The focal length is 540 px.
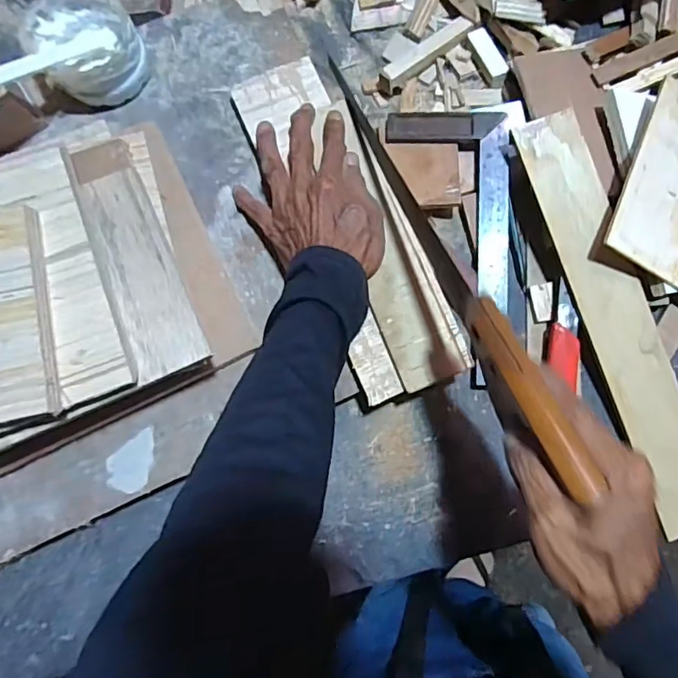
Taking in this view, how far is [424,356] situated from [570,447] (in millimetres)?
175

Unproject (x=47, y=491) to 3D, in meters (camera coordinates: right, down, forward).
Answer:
(-0.230, 0.121, 0.487)

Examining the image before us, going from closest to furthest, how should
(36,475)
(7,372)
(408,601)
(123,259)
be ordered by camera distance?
(7,372)
(123,259)
(36,475)
(408,601)

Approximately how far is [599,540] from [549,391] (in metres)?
0.079

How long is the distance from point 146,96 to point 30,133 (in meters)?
0.107

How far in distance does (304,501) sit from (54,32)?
471 mm

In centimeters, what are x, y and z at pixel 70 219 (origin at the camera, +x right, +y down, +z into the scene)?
(-18.7, -8.8, 41.3)

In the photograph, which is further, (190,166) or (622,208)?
(190,166)

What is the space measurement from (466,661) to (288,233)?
1.516ft

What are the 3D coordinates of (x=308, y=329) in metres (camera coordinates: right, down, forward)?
(-0.017, -0.008, 0.379)

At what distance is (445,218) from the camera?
0.511 metres

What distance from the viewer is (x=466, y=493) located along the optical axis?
0.475 meters

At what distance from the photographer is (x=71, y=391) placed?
1.318 feet

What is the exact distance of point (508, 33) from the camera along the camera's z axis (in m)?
0.498

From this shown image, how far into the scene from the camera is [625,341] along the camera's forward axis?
1.460ft

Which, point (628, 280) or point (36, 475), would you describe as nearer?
point (628, 280)

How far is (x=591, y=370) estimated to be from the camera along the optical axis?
46.1 centimetres

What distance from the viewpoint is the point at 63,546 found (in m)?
0.519

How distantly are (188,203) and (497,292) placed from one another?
11.07 inches

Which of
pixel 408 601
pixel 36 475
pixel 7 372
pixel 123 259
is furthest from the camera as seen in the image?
pixel 408 601

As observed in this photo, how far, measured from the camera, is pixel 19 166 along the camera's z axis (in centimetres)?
42.2

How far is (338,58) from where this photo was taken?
1.783ft
